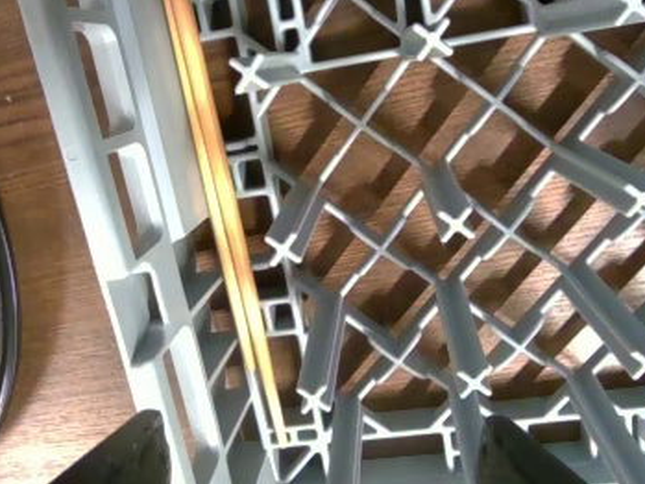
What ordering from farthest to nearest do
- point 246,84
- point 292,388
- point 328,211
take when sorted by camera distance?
1. point 292,388
2. point 328,211
3. point 246,84

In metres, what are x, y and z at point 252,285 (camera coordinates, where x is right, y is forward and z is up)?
(-0.031, 0.268, -0.019)

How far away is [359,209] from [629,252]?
122 mm

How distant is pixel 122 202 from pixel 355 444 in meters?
0.139

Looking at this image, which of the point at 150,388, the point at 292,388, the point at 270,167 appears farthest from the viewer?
the point at 292,388

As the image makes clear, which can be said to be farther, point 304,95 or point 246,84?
point 304,95

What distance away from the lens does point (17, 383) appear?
327 mm

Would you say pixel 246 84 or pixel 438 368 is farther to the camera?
pixel 438 368

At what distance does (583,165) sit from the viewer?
212 mm

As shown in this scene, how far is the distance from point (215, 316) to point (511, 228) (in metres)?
0.139

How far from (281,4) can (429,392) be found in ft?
0.636

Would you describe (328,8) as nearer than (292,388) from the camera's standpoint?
Yes

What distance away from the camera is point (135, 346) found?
201 millimetres

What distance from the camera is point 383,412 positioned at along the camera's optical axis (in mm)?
305

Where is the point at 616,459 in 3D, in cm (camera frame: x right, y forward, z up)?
(10.8, 22.4, -8.0)

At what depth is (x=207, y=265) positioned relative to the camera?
0.929ft

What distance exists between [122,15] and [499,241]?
0.168 meters

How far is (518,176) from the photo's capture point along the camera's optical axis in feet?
0.868

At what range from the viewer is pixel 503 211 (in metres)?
0.263

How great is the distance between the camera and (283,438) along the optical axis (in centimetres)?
29.6

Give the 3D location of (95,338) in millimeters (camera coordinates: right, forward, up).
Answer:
(-118, 312, -51)

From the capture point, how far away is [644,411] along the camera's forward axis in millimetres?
278

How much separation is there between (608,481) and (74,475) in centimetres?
27.6
